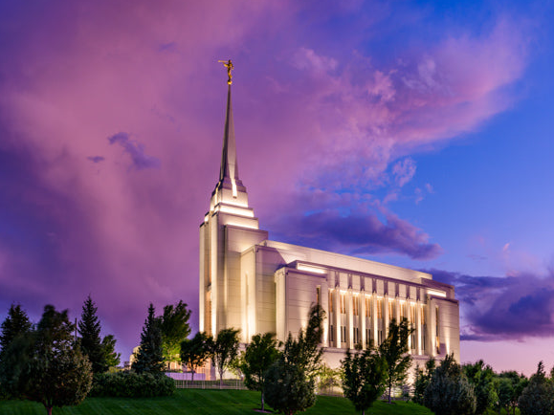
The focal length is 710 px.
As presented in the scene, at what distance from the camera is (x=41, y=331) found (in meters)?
40.7

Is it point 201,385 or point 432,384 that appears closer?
point 432,384

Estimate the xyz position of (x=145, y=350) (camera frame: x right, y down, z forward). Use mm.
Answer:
(-11838, 13002, 65352)

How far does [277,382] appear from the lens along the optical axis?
48.7 m

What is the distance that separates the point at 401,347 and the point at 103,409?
26.6m

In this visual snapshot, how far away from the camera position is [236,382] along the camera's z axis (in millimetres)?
75165

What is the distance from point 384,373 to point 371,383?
51.5 inches

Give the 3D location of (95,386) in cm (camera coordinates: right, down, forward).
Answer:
(-1435, 1423, 5734)

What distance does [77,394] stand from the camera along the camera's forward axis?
4092 centimetres

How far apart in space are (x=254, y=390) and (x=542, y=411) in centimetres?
2687

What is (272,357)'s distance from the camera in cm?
6156

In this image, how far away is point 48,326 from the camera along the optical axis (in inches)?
1616

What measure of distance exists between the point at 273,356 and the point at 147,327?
1551 centimetres

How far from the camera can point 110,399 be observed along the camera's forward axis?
5710 centimetres

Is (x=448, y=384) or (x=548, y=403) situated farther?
(x=548, y=403)

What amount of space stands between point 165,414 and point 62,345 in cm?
1341

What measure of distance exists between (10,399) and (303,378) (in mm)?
21868

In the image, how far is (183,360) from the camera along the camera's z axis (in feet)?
265

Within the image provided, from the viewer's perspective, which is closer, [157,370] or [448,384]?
[448,384]

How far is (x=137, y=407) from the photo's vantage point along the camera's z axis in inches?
2113

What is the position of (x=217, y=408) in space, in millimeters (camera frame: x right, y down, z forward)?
(-4612, 15810, 56238)
